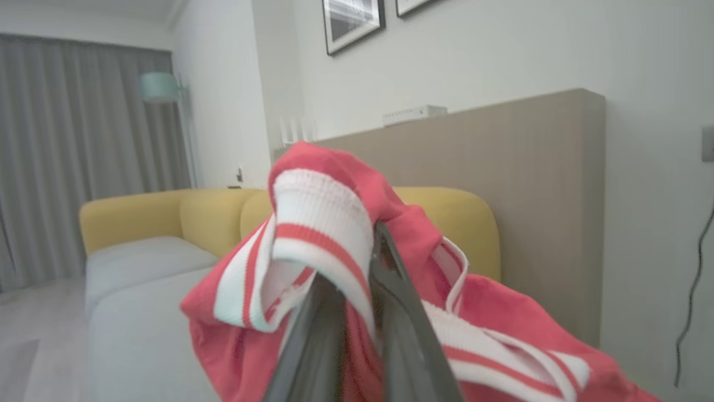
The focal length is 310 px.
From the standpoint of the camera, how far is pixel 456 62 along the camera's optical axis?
1.197 metres

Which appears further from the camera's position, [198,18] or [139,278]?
[198,18]

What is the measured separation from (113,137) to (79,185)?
0.520 meters

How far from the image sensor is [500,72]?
1082 mm

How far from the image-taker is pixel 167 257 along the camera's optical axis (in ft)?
5.412

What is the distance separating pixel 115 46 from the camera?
291.6cm

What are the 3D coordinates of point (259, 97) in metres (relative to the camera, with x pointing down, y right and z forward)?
(-0.604, -0.569, 1.836)

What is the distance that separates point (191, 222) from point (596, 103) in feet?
7.467

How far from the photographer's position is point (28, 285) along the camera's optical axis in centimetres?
247.1

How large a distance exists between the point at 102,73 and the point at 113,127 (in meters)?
0.502

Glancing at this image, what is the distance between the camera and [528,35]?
1.001 meters

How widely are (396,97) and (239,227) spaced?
0.980m

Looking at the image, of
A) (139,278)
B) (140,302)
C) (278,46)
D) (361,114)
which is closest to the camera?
(140,302)

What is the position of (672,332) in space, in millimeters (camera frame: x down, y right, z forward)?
(365, 878, 803)

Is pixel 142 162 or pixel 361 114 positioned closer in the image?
pixel 361 114

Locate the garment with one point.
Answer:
(310, 220)

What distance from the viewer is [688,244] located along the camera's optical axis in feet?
2.514

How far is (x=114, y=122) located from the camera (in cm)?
291.7
